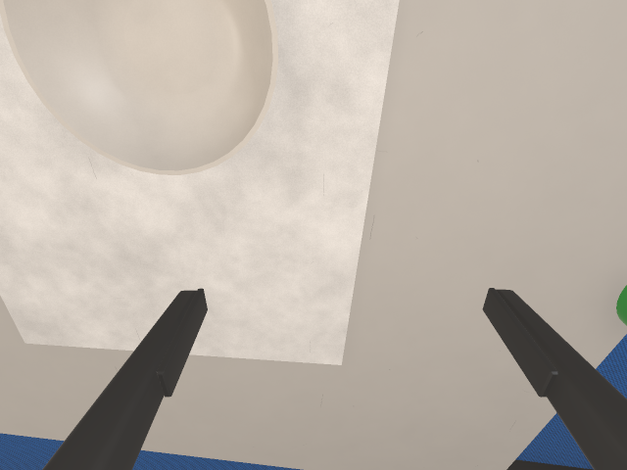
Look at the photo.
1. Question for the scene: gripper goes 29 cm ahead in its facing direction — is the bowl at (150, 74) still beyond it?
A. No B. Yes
A
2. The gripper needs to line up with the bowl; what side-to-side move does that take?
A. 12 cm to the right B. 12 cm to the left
B
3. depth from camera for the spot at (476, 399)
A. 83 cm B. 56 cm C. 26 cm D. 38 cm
D
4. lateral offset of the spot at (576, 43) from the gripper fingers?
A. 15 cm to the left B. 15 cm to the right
B
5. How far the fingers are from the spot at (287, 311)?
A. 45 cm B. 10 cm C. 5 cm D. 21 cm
D
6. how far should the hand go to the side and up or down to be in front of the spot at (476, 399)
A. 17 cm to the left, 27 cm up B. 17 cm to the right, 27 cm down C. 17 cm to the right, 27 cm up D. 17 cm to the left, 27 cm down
B
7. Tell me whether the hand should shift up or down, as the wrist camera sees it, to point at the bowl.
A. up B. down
A
